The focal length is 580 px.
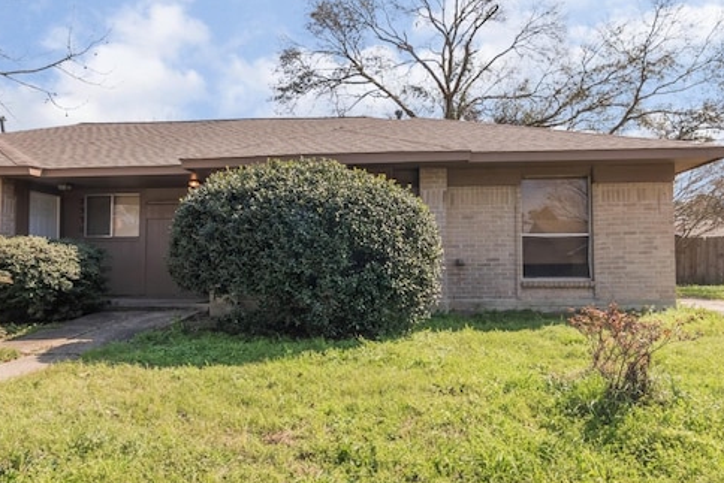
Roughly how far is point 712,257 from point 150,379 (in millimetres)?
19746

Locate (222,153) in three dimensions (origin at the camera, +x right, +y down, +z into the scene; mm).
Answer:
(-2559, -1615, 10473)

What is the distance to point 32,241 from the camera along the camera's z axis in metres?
9.16

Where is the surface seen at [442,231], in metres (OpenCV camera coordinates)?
(1.31, -0.18, 9.65)

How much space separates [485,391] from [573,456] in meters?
1.13

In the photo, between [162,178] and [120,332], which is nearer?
[120,332]

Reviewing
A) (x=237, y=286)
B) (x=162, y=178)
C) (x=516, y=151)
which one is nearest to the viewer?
(x=237, y=286)

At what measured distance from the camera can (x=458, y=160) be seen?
29.9 feet

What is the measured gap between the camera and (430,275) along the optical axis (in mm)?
7660

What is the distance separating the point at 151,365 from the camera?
232 inches

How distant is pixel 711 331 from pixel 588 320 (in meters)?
4.10

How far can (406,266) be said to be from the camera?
7344 millimetres

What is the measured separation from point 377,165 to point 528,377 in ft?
17.6

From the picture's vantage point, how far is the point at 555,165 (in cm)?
971

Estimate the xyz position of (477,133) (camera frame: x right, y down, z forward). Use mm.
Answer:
(2168, -2025, 10925)

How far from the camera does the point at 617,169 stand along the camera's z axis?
31.9 feet

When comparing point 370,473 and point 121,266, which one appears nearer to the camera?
point 370,473

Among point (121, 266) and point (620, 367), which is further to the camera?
point (121, 266)

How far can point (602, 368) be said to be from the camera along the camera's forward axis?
471cm

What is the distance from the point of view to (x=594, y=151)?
913 centimetres

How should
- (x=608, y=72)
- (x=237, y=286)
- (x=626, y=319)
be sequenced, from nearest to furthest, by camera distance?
(x=626, y=319), (x=237, y=286), (x=608, y=72)

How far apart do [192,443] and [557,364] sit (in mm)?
3642

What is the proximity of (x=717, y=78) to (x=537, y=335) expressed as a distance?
17970mm
